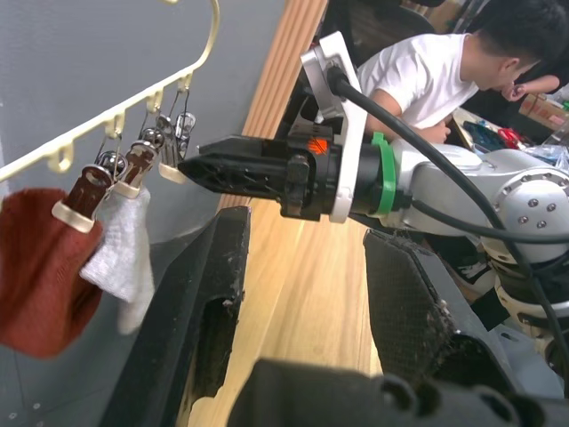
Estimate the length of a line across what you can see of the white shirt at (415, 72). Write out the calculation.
True size ≈ 25.5 cm
Edge pixels: (408, 39), (429, 126)
Apparent size = √((429 − 408)² + (126 − 39)²) = 89 px
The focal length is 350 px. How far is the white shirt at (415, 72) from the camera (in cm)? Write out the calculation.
Distance = focal length × true size / apparent size = 350 × 25.5 / 89 = 100.3 cm
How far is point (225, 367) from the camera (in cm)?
6.8
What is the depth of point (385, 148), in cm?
23.2
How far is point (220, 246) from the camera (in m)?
0.075
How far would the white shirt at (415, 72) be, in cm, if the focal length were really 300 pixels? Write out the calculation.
Distance = focal length × true size / apparent size = 300 × 25.5 / 89 = 86.0 cm
